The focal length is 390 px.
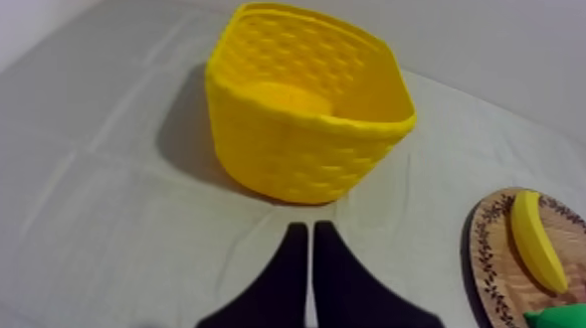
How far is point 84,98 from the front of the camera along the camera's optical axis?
424 millimetres

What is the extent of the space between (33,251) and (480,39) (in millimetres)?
727

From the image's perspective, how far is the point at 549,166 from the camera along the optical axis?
0.58 metres

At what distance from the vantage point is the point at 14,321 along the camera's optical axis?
8.58 inches

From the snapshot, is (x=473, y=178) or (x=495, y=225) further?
(x=473, y=178)

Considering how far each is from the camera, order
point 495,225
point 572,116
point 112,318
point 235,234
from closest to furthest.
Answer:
point 112,318
point 235,234
point 495,225
point 572,116

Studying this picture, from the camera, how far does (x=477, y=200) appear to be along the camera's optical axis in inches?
18.19

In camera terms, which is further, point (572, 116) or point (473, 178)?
point (572, 116)

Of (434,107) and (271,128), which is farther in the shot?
(434,107)

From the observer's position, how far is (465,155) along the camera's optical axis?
0.53m

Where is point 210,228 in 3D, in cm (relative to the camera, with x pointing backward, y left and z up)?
(-33.8, 7.4, -5.8)

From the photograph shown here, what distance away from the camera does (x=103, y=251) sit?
11.40 inches

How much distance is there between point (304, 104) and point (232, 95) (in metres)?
0.22

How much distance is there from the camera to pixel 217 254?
31.8 cm

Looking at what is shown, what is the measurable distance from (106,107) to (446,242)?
42.2 centimetres

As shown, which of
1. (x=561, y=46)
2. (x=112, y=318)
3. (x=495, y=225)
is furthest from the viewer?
(x=561, y=46)

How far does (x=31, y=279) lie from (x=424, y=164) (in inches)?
18.35

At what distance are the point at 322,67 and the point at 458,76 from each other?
32.0 centimetres

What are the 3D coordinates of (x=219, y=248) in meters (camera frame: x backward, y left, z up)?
(-0.324, 0.064, -0.073)

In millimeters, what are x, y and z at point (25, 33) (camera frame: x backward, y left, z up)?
(-444, 398, 194)

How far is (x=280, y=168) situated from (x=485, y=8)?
508 mm

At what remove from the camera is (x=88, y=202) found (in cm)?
32.2

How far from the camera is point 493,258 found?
37.6 centimetres
